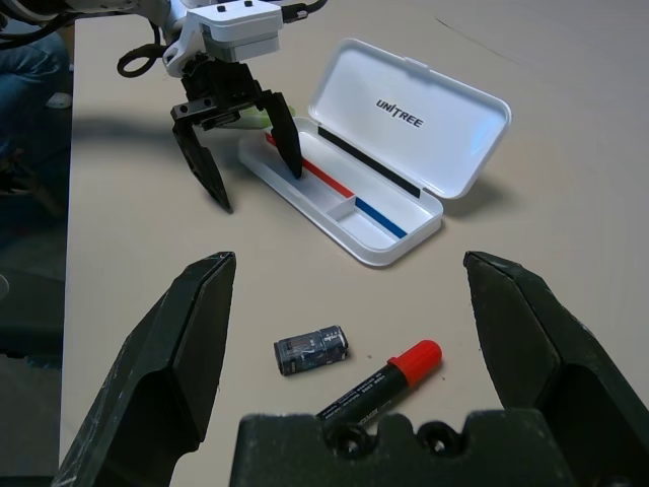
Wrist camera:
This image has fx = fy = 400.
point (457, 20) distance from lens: 72.1cm
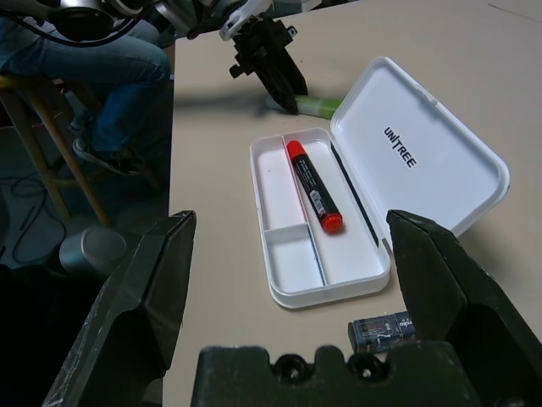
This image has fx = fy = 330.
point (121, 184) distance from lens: 153.2cm
